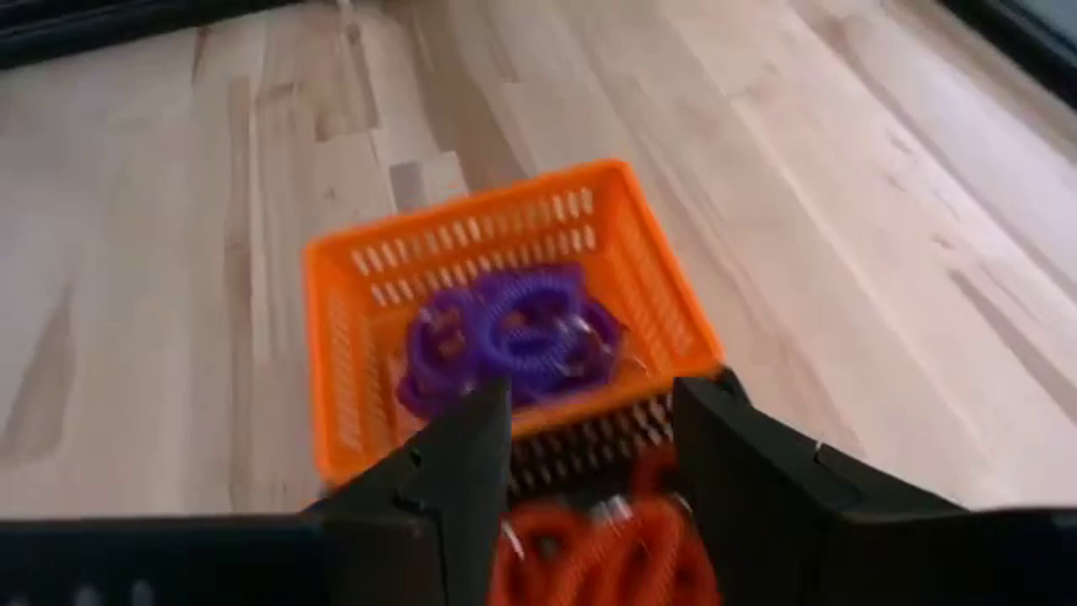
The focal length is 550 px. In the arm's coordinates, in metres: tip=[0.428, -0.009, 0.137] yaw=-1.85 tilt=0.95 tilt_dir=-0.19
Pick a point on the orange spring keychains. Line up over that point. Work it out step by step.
Orange spring keychains: at (593, 547)
Where the gripper would land: (608, 519)
Error right in the image ~ -0.007 m
Error up in the image ~ -0.009 m
Image right, in the arm's axes = (cos(yaw), sin(yaw)) = (cos(-1.85), sin(-1.85)) = (-0.276, -0.961)
Image up, in the arm's axes = (-sin(yaw), cos(yaw)) = (0.961, -0.276)
Move = error right * image right + error up * image up = -0.007 * (-0.276, -0.961) + (-0.009) * (0.961, -0.276) = (-0.007, 0.009) m
New position = tip + move = (0.428, -0.009) + (-0.007, 0.009) = (0.421, 0.000) m
Length of the move = sqrt((-0.007)**2 + 0.009**2) = 0.011 m
Lined up before moving (within 0.02 m)? 0.011 < 0.02, so yes
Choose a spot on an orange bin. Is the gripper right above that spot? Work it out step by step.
Orange bin: at (345, 386)
Where the gripper would land: (608, 519)
Error right in the image ~ -0.107 m
Error up in the image ~ 0.055 m
Image right, in the arm's axes = (cos(yaw), sin(yaw)) = (cos(-1.85), sin(-1.85)) = (-0.276, -0.961)
Image up, in the arm's axes = (-sin(yaw), cos(yaw)) = (0.961, -0.276)
Move = error right * image right + error up * image up = -0.107 * (-0.276, -0.961) + 0.055 * (0.961, -0.276) = (0.082, 0.088) m
New position = tip + move = (0.428, -0.009) + (0.082, 0.088) = (0.510, 0.079) m
Length of the move = sqrt(0.082**2 + 0.088**2) = 0.120 m
Lined up (within 0.02 m)? 0.120 >= 0.02, so no
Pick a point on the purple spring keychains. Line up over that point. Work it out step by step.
Purple spring keychains: at (504, 337)
Where the gripper would land: (608, 519)
Error right in the image ~ -0.041 m
Error up in the image ~ 0.077 m
Image right, in the arm's axes = (cos(yaw), sin(yaw)) = (cos(-1.85), sin(-1.85)) = (-0.276, -0.961)
Image up, in the arm's axes = (-sin(yaw), cos(yaw)) = (0.961, -0.276)
Move = error right * image right + error up * image up = -0.041 * (-0.276, -0.961) + 0.077 * (0.961, -0.276) = (0.085, 0.018) m
New position = tip + move = (0.428, -0.009) + (0.085, 0.018) = (0.513, 0.009) m
Length of the move = sqrt(0.085**2 + 0.018**2) = 0.087 m
Lined up before moving (within 0.02 m)? 0.087 >= 0.02, so no
